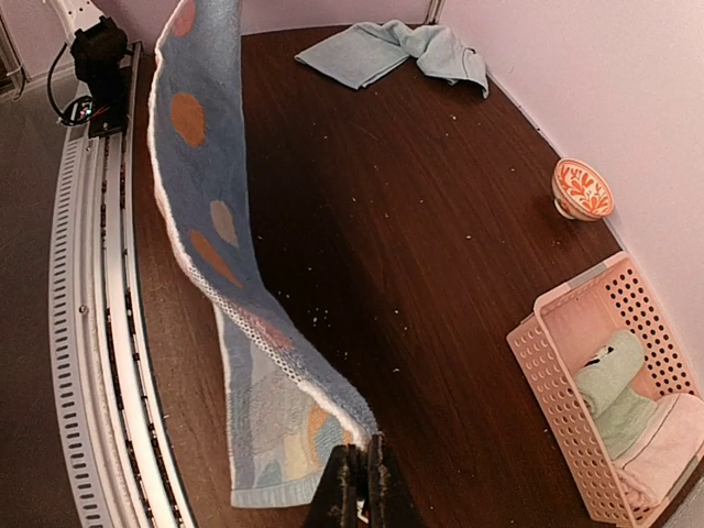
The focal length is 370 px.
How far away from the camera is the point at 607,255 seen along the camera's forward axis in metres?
0.511

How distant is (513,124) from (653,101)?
27.2cm

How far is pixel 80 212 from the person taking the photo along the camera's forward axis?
40.9 centimetres

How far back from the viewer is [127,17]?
557 millimetres

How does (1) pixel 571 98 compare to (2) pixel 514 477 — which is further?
(1) pixel 571 98

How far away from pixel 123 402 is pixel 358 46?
0.719 meters

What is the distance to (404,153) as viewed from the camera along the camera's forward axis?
1.764 ft

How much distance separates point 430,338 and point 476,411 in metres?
0.098

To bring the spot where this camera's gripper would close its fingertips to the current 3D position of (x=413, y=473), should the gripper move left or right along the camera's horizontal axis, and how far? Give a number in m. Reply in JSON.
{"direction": "right", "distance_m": 0.054}

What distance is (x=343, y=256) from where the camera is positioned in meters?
0.438

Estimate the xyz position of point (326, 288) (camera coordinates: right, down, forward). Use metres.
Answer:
(-0.035, 0.030, 0.416)

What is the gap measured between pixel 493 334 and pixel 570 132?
44.6 cm

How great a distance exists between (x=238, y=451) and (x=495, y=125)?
0.638m

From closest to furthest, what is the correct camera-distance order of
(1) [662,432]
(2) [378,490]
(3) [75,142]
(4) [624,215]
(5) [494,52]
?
(2) [378,490]
(1) [662,432]
(3) [75,142]
(4) [624,215]
(5) [494,52]

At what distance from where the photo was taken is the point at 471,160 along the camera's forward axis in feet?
1.819

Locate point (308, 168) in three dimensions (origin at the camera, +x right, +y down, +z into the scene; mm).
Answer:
(-66, -127, 497)

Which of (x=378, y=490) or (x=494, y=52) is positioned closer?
(x=378, y=490)

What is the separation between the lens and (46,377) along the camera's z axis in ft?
0.994

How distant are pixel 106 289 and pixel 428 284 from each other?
387 mm

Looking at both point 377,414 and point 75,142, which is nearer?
point 377,414

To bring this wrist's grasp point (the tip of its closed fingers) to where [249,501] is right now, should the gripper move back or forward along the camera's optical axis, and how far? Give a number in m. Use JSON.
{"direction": "forward", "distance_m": 0.202}

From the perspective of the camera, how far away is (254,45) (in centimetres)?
64.2

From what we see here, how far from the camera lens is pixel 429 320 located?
41.4cm

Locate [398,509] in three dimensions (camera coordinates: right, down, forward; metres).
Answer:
(0.008, 0.048, 0.061)

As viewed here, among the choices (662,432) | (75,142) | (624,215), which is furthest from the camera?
(624,215)

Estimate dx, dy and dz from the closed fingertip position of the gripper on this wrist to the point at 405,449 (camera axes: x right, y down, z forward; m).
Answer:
(0.047, 0.134, 0.250)

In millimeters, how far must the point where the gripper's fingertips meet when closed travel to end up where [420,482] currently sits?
294
